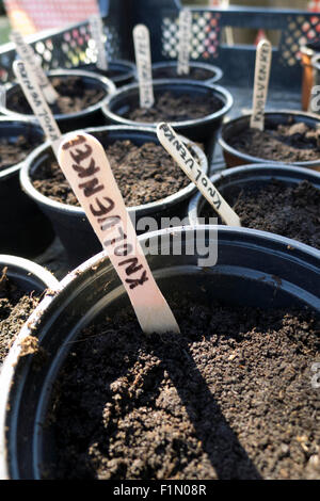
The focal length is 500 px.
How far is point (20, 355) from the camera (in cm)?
22.5
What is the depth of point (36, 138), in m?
0.481
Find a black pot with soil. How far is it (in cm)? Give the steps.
Position in the image: (133, 181)
Endpoints: (33, 200), (206, 162)
Span in the image = √((206 - 33)² + (200 - 162)²) = 177 px
Physical span ≈ 13.4 cm
Depth = focal length × physical span / span in the image = 500 × 13.4 / 177 = 37.9 cm
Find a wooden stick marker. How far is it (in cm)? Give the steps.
Position in the image: (113, 228)
Endpoints: (70, 134), (162, 330)
Span in the image = √((162 - 70)² + (330 - 134)²) = 217 px
Physical span ≈ 10.4 cm
Depth = focal length × physical span / span in the image = 500 × 10.4 / 217 = 24.0 cm
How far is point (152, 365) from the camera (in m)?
0.261
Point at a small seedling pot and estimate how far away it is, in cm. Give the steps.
Position in the image: (76, 215)
Endpoints: (44, 211), (206, 162)
Span in the image = √((206 - 44)² + (211 - 162)²) = 169 px
Physical span ≈ 12.1 cm
Depth = focal length × physical span / span in the image = 500 × 12.1 / 169 = 35.8 cm
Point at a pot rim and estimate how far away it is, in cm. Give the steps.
Position in the image: (133, 208)
Endpoints: (20, 178), (208, 167)
Span in the image = √((208 - 20)² + (178 - 167)²) = 188 px
Physical span ≈ 13.3 cm
Depth = focal length × physical span / span in the image = 500 × 13.3 / 188 = 35.4 cm
